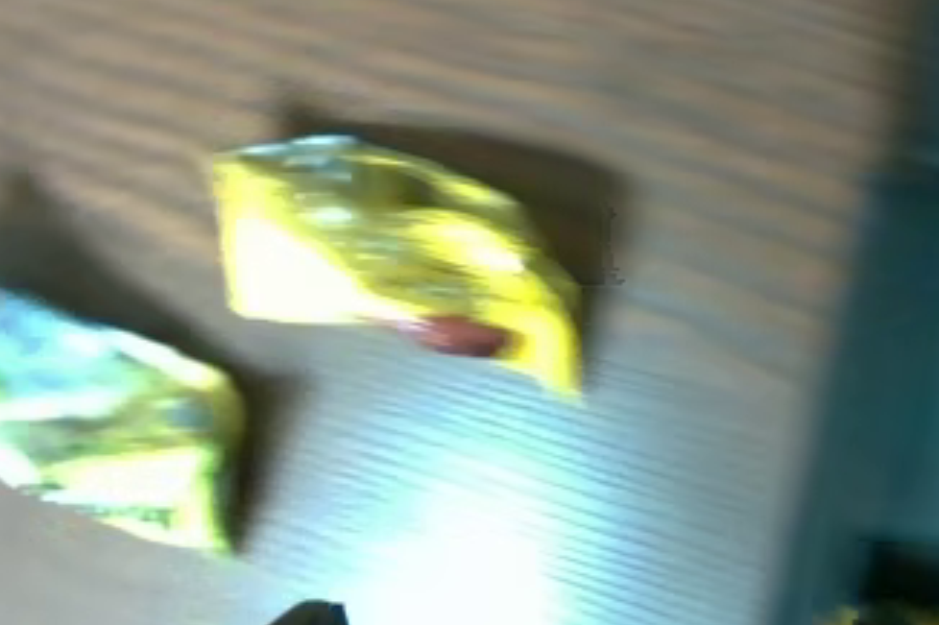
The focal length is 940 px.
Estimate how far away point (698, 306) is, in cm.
24.8
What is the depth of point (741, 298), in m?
0.25
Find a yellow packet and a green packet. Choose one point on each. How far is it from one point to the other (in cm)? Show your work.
Yellow packet: at (381, 240), depth ≈ 23.3 cm
Green packet: at (99, 421), depth ≈ 26.2 cm
Offset across the image ≈ 9.9 cm
Depth offset = 26.2 - 23.3 = 2.9 cm
Straight-line distance = √(offset across the image² + depth offset²) = √(9.9² + 2.9²) = 10.3 cm
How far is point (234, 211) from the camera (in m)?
0.24
